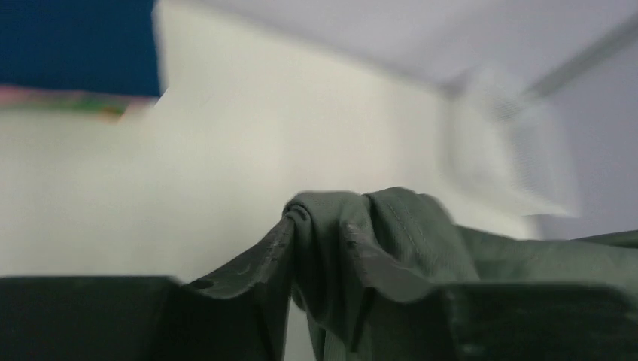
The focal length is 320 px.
whether pixel (41, 187) is farther from the viewer than pixel (437, 62)
Return a boolean.
False

From where this photo was taken, how far away is pixel (195, 222)? (Unit: millimetres)
Approx. 445 mm

Pixel (569, 177) vs pixel (247, 151): how much deeper into the scene is the first? (Unit: millimetres)
Approx. 238 mm

Please compare pixel (254, 101) and pixel (317, 312) and say which is nearer to the camera.
Pixel (317, 312)

How far is pixel (254, 101) to pixel (247, 151)? (Unit: millimetres)
Approx. 107 mm

Kindly provide the distance between pixel (317, 312) and pixel (195, 222). (Unit: millimetres)
Approx. 352 mm

How far is it from pixel (41, 187) over to pixel (437, 62)? (Unit: millimetres)
Approx. 792 mm

